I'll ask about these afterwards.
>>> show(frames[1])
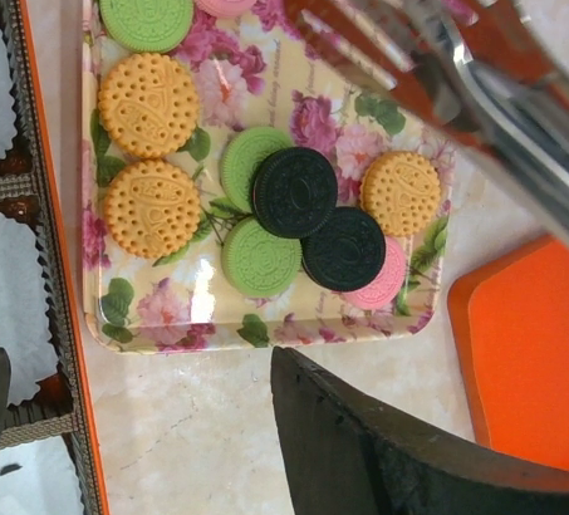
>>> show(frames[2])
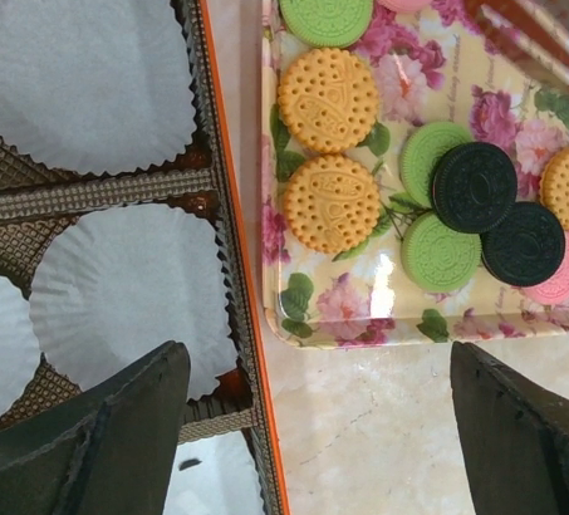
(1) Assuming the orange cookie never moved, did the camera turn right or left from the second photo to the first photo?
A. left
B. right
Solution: B
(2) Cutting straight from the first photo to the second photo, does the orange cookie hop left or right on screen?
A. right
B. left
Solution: A
